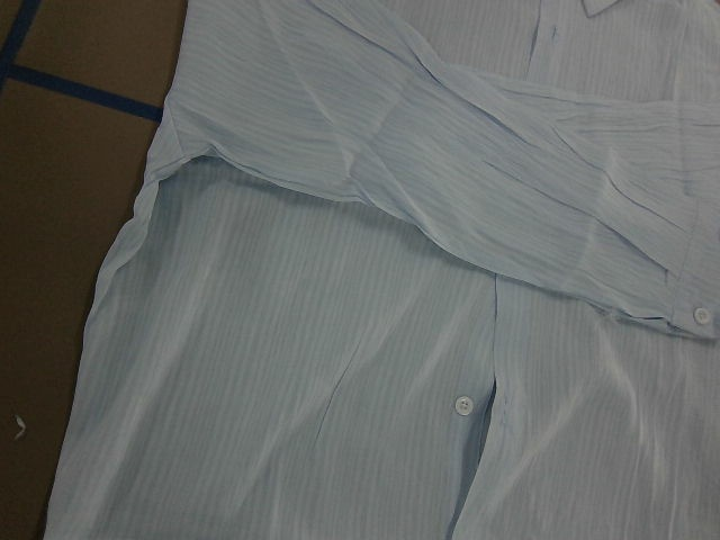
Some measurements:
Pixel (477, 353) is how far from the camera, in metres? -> 0.354 metres
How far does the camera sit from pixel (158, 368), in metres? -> 0.307 metres
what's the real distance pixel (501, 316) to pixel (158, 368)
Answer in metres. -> 0.225 metres
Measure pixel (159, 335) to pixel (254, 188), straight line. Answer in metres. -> 0.109 metres
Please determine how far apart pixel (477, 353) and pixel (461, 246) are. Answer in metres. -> 0.074 metres
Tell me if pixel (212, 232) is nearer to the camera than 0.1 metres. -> no
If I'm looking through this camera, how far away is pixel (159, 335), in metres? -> 0.311 metres
